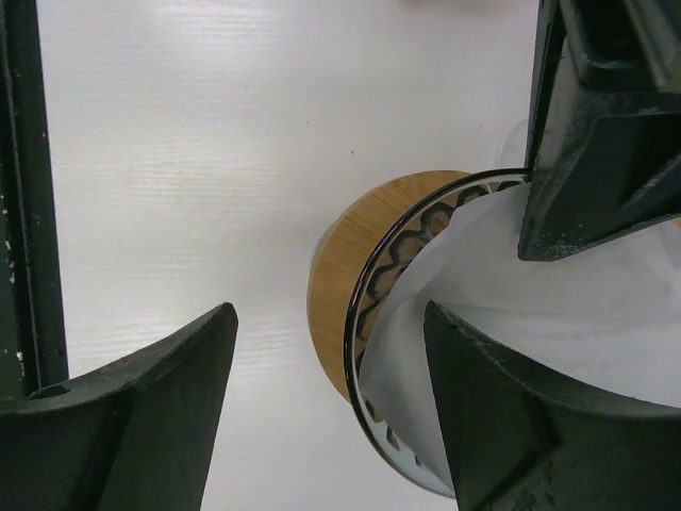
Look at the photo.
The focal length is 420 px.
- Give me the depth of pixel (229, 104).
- 296mm
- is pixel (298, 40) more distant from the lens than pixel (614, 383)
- Yep
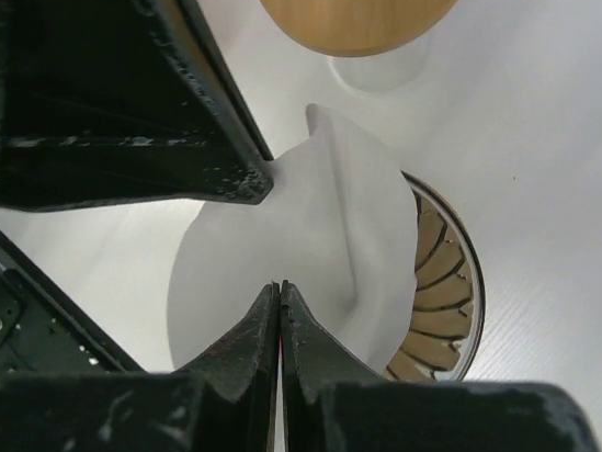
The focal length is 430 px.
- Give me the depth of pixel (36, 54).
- 82mm
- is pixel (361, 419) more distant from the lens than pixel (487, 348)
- Nope
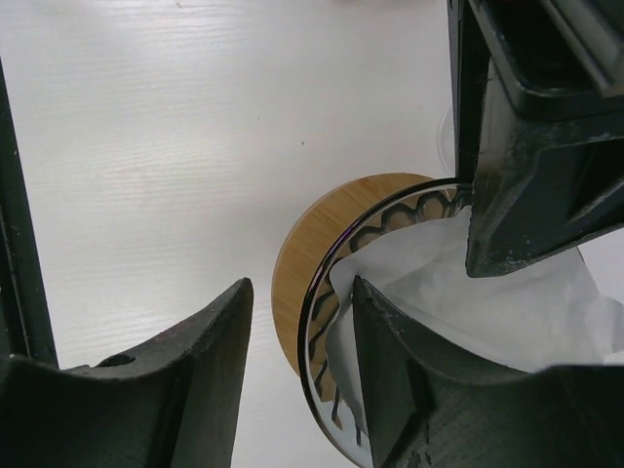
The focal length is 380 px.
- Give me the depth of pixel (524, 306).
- 147mm
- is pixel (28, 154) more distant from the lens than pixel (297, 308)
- Yep
